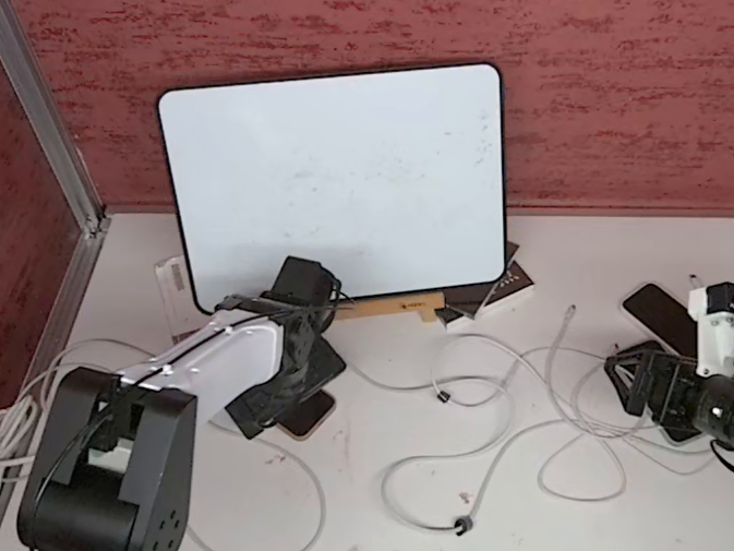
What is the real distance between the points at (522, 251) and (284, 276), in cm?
47.1
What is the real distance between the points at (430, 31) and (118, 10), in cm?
40.0
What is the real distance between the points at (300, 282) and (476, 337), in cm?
33.1
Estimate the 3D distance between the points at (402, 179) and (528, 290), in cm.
25.6
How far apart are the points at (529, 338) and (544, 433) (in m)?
0.145
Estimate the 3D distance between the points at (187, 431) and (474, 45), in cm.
69.5
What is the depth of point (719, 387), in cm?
73.6
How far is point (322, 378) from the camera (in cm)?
90.5
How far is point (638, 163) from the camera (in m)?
1.201
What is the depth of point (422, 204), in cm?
102.1
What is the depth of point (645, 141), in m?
1.169
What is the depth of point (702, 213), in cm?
125.5
